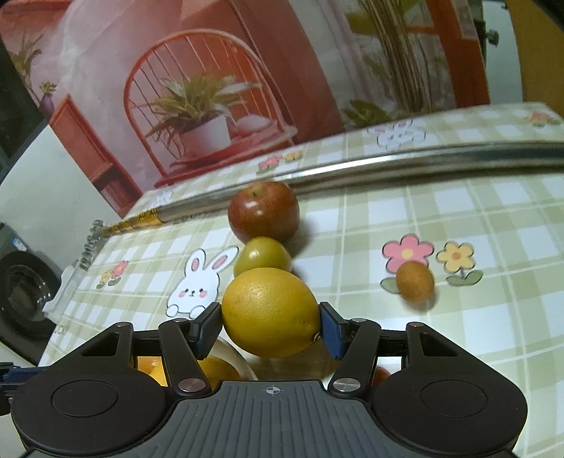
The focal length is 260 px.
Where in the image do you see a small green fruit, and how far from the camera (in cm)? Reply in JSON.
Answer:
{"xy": [263, 255], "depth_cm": 19.8}

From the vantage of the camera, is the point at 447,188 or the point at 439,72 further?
the point at 439,72

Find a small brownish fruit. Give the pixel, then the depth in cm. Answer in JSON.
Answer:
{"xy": [415, 282], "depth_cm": 14.7}

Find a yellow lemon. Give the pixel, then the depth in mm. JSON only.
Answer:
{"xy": [270, 312], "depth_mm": 118}

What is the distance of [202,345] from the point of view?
99mm

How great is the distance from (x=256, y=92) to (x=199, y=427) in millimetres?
624

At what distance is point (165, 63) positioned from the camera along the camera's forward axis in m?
0.48

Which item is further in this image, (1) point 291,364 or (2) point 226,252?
(2) point 226,252

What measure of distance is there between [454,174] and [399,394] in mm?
246

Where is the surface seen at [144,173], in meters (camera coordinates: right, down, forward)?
(-0.398, -0.232, 0.743)

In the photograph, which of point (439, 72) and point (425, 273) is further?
point (439, 72)

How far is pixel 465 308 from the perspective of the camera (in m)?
0.14

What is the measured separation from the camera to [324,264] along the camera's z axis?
0.718ft

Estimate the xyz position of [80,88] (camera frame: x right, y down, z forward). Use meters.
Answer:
(-0.561, -0.470, 0.518)

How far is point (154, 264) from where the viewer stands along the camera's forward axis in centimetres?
34.5

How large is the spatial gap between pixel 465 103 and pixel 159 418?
0.69m

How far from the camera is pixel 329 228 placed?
0.802 ft

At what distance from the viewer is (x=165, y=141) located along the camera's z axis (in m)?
0.65

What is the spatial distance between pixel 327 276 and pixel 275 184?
0.09 metres

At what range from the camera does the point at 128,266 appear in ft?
1.26

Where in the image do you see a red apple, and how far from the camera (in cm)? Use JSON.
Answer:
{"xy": [263, 213], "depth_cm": 22.5}
